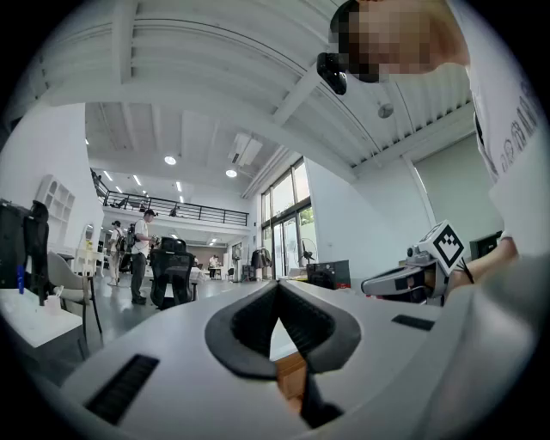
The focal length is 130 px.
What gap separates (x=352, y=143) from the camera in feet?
5.70

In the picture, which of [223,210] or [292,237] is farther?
[223,210]

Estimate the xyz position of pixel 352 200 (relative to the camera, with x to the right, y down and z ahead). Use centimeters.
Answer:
(156.9, -38.6, 237.1)

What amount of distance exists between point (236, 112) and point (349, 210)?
2.50 m

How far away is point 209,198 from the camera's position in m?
6.24

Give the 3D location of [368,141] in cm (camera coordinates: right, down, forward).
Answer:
(148.8, -125.1, 161.8)

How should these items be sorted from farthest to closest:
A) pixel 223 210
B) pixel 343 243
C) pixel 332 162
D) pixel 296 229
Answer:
pixel 223 210 > pixel 296 229 > pixel 343 243 > pixel 332 162

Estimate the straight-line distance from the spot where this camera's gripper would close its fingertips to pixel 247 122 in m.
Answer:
1.58

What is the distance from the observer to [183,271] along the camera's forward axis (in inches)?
48.08

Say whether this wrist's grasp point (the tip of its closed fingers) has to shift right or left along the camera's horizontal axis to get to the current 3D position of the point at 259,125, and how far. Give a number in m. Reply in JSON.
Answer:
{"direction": "left", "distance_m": 0.180}

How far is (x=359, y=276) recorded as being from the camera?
203.6cm

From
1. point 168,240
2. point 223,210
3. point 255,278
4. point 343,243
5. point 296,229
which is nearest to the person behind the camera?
point 168,240

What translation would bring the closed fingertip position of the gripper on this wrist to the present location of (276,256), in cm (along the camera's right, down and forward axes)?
(5.6, 136.1, 477.7)

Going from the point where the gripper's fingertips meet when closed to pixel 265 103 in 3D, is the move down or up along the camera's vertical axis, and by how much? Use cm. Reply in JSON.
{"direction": "up", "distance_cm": 142.6}

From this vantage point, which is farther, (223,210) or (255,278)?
(223,210)

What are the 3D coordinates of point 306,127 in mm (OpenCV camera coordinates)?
(431, -1256, 1525)

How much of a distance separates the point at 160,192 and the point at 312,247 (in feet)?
26.21

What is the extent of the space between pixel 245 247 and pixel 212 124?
567.5 centimetres

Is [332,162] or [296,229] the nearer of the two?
[332,162]

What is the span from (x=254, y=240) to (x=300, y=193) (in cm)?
304.6

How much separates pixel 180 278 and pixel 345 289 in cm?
206.2

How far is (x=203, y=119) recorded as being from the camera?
381.3 centimetres

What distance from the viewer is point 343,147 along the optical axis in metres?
1.82

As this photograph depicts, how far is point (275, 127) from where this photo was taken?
4.239ft

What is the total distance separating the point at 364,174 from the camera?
84.78 inches

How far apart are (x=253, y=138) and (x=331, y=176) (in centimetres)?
313.7

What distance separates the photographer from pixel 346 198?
2.49 meters
